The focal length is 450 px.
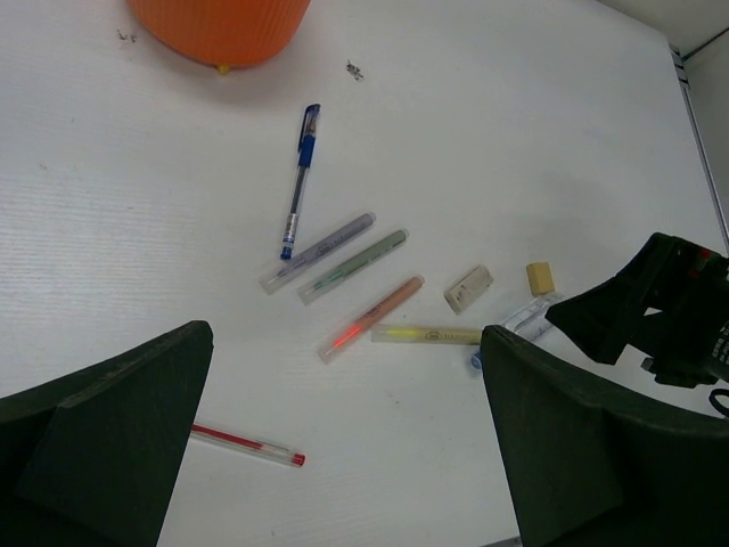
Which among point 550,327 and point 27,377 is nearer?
point 27,377

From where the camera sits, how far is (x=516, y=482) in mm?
115

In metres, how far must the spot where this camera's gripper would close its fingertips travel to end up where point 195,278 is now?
0.205

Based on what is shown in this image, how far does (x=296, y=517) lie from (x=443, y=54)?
479 millimetres

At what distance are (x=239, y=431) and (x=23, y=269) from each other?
0.566ft

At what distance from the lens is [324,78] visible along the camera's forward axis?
1.363 ft

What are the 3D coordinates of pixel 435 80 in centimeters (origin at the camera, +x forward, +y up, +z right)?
(47.9, 21.6, 8.2)

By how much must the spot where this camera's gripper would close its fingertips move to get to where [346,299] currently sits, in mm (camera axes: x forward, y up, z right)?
(218, 1, -5)

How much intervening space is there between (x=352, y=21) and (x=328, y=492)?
0.437 meters

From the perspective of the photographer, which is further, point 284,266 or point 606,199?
point 606,199

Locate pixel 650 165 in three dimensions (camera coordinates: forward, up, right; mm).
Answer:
(627, 163, 415)

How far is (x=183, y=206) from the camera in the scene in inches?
12.95

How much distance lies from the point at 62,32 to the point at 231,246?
198 mm

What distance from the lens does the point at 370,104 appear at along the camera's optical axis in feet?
1.417

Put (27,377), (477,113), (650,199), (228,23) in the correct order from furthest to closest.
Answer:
(650,199)
(477,113)
(228,23)
(27,377)

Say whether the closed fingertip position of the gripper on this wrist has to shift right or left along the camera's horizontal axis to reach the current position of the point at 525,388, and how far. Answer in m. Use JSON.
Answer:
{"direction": "right", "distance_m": 0.046}

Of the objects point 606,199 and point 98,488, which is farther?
point 606,199

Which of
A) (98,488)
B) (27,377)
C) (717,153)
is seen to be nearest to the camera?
(98,488)

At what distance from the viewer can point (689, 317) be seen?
29.0 centimetres

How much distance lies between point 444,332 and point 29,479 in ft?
1.141

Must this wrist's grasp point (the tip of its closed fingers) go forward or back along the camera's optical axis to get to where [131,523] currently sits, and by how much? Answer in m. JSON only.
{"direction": "back", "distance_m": 0.050}

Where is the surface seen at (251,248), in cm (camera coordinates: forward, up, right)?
(34.3, 2.4, -8.4)

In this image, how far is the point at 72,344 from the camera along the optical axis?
27.7 centimetres

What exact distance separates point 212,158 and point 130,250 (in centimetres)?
9.6

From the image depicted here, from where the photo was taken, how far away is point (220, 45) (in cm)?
32.8

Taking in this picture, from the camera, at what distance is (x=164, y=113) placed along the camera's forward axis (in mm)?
341

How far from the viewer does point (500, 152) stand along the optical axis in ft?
1.623
